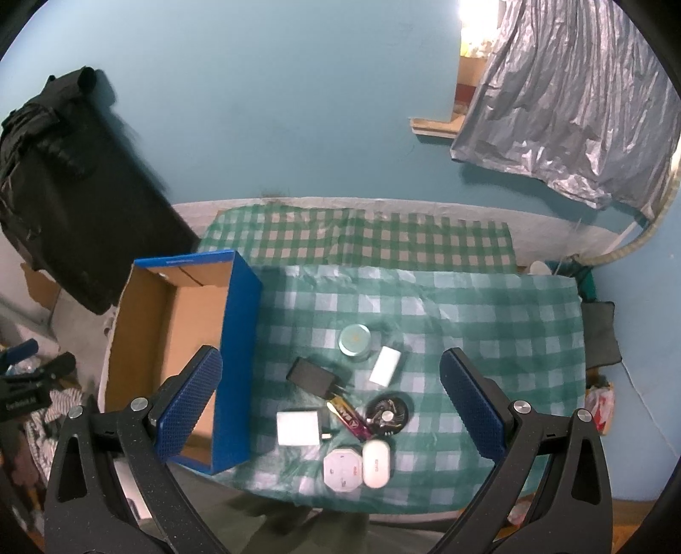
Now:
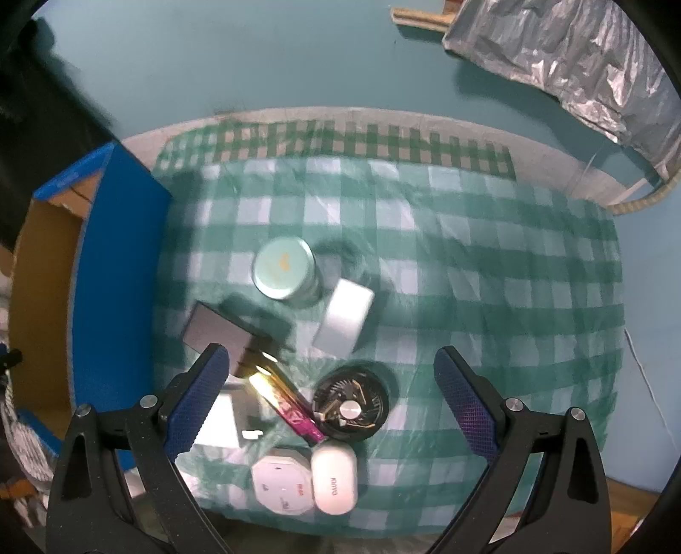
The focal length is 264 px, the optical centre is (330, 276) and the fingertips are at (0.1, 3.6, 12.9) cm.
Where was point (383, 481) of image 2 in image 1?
[405, 467]
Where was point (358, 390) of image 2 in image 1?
[392, 405]
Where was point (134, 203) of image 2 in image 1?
[246, 291]
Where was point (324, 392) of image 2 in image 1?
[371, 408]
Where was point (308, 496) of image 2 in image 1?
[359, 475]
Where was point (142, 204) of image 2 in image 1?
[249, 291]
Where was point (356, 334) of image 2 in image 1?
[390, 376]
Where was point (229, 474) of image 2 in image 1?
[304, 469]
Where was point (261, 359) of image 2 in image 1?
[337, 390]
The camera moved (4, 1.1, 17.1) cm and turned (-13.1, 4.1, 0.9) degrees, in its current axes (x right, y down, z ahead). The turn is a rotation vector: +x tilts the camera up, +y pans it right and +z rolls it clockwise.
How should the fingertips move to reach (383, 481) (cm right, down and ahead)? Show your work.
Match in image 1: (405, 467)
Lens distortion: too large to triangulate
Estimated depth ≈ 18.3 cm
Right of the camera ≈ 4.9 cm
Down from the camera ≈ 18.7 cm
From the fingertips = (right, down, depth) - fingertips = (4.9, 18.7, 18.3) - (0.1, 3.6, 12.9) = (4.8, 15.1, 5.4) cm
Between the fingers? no
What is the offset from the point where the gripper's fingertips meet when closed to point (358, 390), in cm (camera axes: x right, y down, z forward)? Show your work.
Match in image 1: (392, 405)
Lens distortion: too large to triangulate
Estimated depth ≈ 18.1 cm
Right of the camera ≈ 2.1 cm
Down from the camera ≈ 8.4 cm
From the fingertips = (right, down, depth) - fingertips = (2.1, 8.4, 18.1) - (0.1, 3.6, 12.9) = (2.0, 4.8, 5.2) cm
Between the fingers? no
